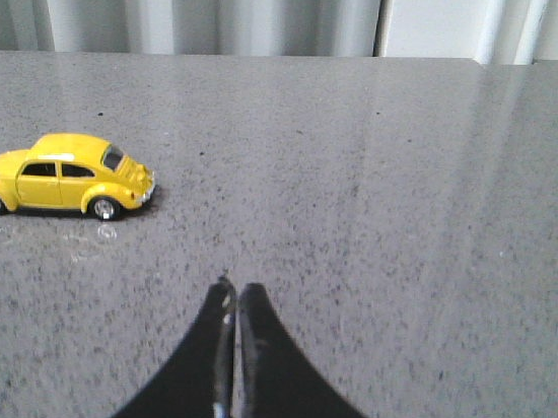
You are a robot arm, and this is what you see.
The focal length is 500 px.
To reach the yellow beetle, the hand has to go left.
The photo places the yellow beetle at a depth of 0.290m.
